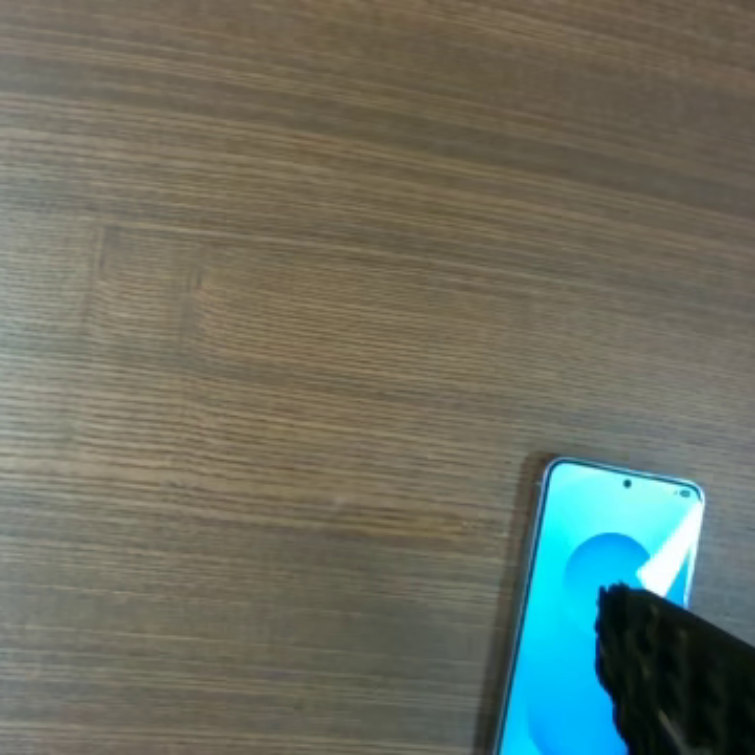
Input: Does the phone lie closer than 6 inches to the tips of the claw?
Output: nope
